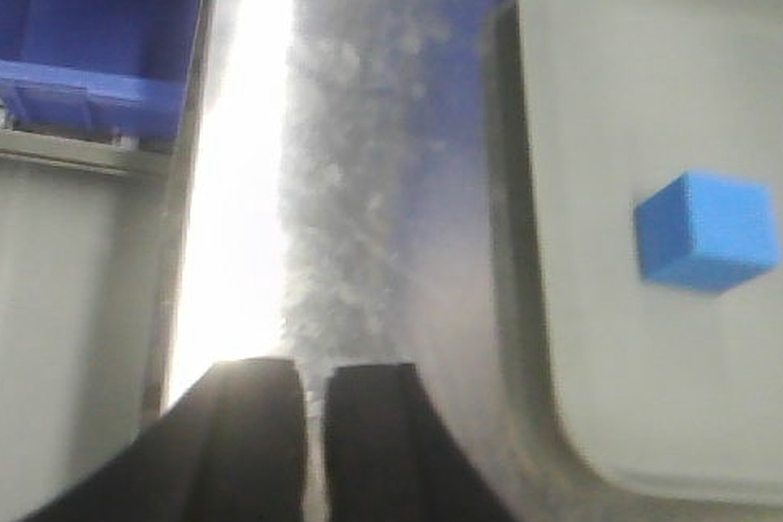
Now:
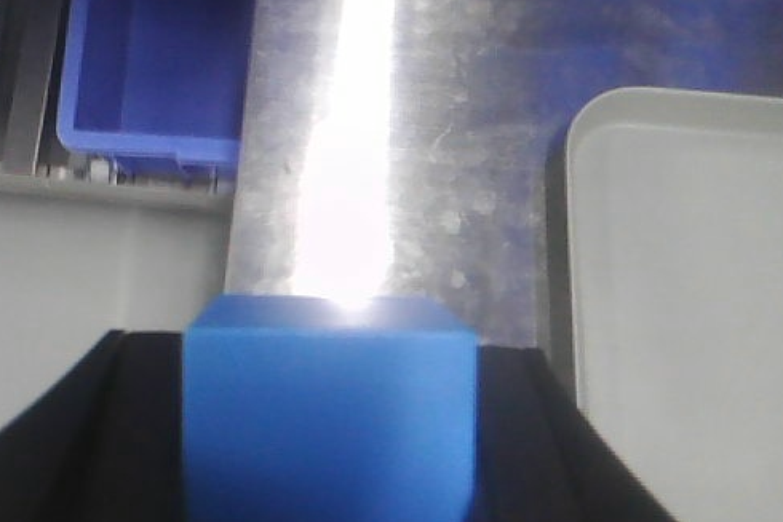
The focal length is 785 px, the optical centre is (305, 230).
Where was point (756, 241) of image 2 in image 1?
[669, 85]
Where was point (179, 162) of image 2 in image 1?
[90, 98]
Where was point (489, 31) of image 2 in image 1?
out of view
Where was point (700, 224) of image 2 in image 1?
[624, 67]
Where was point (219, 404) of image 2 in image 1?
out of view
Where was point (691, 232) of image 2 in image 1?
[616, 72]
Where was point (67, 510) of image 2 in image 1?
on the gripper
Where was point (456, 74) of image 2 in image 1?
out of view
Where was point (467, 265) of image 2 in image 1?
[426, 86]
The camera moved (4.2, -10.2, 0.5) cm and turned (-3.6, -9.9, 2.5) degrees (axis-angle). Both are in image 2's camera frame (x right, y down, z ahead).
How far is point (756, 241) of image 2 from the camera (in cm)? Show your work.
Same point in image 1: (669, 85)
Lens distortion: small
Corrected for the turn = (669, 85) rotated by (3.6, 9.9, -2.5) degrees = (849, -6)
Parallax in y = -6 - 241 = -247 px
Pixels from centre = -6 - 230 = -236 px
Depth = (focal length × move down - pixels from centre × move ahead) / parallax = (785 × (-10.2) - (-236) × 0.5) / (-247) = (-8007 - (-118)) / (-247) = -7889 / (-247) = 31.9 cm
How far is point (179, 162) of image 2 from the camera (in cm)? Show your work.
Same point in image 1: (90, 98)
Lens distortion: small
Corrected for the turn = (90, 98) rotated by (3.6, 9.9, -2.5) degrees = (222, 58)
Parallax in y = 58 - 162 = -104 px
Pixels from centre = 58 - 230 = -172 px
Depth = (focal length × move down - pixels from centre × move ahead) / parallax = (785 × (-10.2) - (-172) × 0.5) / (-104) = (-8007 - (-86)) / (-104) = -7921 / (-104) = 76.2 cm
